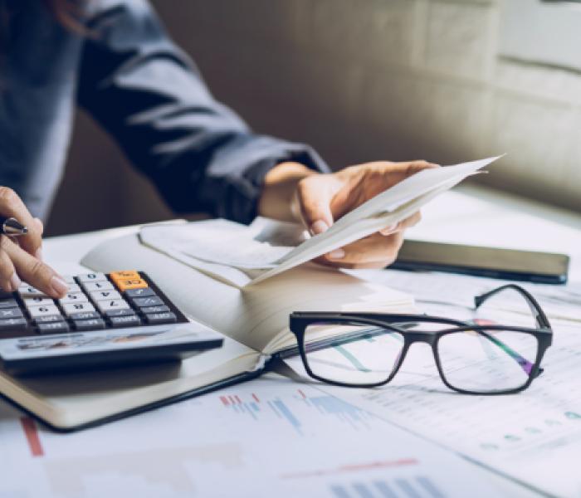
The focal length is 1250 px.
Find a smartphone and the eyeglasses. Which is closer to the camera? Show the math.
Smartphone: at (484, 261), depth ≈ 86.2 cm
Eyeglasses: at (446, 339), depth ≈ 72.8 cm
Compare the depths: 72.8 < 86.2
Answer: eyeglasses
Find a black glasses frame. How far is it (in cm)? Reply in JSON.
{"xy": [427, 336], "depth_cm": 67.7}
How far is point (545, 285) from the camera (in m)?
0.84
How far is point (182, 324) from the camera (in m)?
0.67
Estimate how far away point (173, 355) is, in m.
0.65
